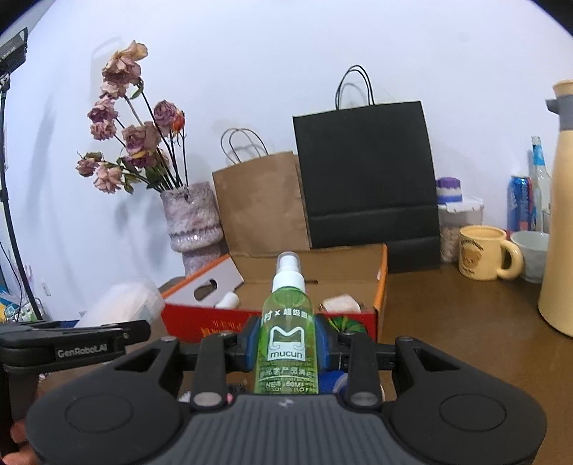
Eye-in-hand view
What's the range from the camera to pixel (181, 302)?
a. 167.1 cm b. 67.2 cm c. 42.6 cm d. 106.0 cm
c
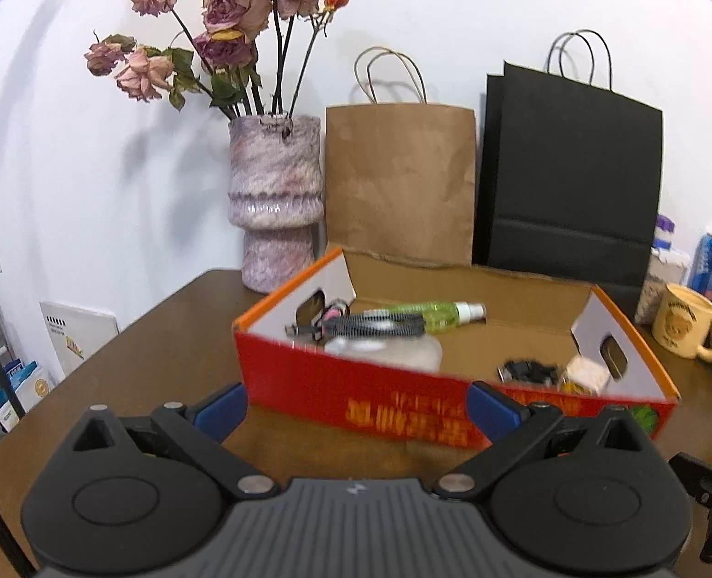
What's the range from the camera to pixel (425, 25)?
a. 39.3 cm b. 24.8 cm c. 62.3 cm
a
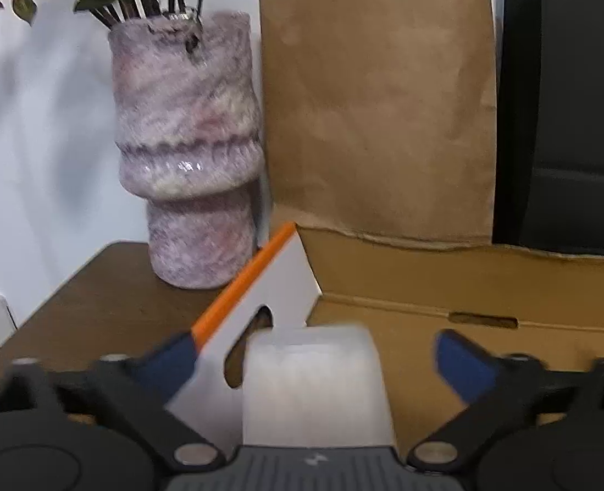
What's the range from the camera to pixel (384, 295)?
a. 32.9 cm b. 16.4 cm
a
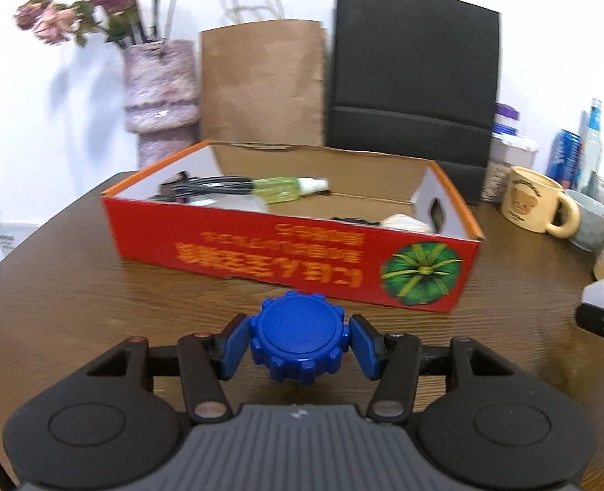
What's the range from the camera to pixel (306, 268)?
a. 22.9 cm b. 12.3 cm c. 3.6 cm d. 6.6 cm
a
